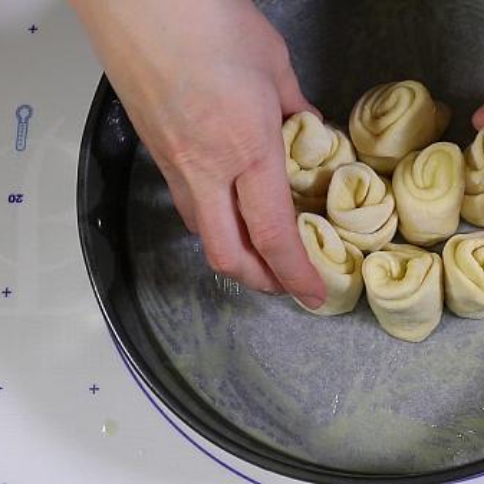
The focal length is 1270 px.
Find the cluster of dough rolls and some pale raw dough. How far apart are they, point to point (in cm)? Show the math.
Cluster of dough rolls: at (402, 210), depth ≈ 57.6 cm
Pale raw dough: at (430, 193), depth ≈ 57.0 cm
Gap across the image ≈ 1.4 cm
Depth gap = 57.6 − 57.0 = 0.6 cm
Straight-line distance = √(gap across the image² + depth gap²) = √(1.4² + 0.6²) = 1.5 cm
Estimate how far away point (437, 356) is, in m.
0.57
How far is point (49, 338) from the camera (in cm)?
58.4
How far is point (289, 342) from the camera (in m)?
0.58
